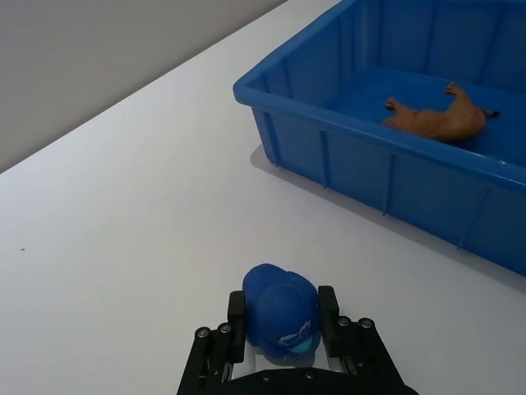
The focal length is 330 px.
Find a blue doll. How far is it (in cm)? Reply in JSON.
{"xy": [280, 321], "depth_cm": 15.3}
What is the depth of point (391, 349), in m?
0.158
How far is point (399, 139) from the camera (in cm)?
15.0
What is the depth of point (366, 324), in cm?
14.9
